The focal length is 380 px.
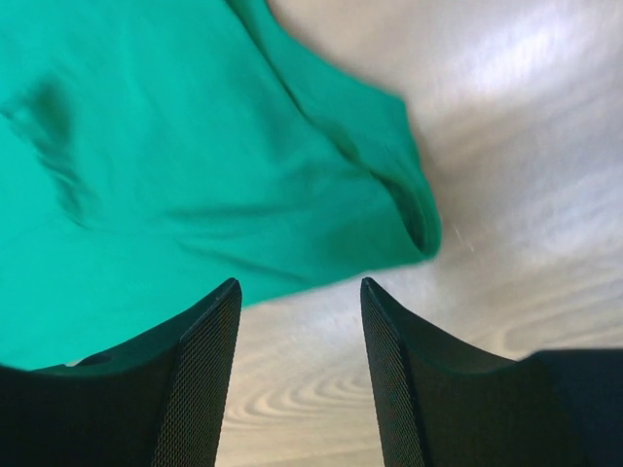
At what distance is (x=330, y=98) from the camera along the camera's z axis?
17.3 centimetres

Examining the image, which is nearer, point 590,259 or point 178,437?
point 178,437

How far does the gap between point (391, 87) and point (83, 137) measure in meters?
0.196

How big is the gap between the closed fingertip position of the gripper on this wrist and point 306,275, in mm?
55

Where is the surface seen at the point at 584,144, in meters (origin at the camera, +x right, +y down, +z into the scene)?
(0.105, -0.035, 0.147)

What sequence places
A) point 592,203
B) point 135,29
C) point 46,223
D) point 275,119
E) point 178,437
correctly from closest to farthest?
point 178,437, point 592,203, point 275,119, point 135,29, point 46,223

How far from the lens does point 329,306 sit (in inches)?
8.29

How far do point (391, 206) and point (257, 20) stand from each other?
0.107 meters

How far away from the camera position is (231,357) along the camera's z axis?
0.130 metres

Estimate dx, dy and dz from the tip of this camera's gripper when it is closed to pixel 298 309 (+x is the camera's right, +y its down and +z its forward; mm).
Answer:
(-3, 23, 70)

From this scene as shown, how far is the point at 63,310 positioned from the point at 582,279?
1.137 feet

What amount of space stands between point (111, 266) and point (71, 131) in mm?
92

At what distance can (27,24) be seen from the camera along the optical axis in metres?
0.233

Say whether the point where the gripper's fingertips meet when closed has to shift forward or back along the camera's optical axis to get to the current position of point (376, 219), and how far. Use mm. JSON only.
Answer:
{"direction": "forward", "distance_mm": 30}

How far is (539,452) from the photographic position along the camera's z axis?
1.45 inches

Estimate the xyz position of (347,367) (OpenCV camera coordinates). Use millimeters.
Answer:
(19, 75, 218)

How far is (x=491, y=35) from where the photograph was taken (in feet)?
0.487

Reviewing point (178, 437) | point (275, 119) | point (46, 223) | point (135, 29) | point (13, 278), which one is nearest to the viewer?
point (178, 437)

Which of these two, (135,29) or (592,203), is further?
(135,29)

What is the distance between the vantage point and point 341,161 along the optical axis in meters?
0.177

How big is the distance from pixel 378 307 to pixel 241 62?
0.139 m

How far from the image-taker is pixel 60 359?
32.5 cm

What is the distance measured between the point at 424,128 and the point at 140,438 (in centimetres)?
15.3

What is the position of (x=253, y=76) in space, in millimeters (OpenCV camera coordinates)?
(-29, -77, 183)

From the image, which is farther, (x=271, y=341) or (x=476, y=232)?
(x=271, y=341)

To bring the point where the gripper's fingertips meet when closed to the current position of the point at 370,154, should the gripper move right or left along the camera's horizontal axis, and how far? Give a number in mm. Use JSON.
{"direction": "right", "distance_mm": 31}

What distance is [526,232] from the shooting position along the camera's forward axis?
16.3 centimetres
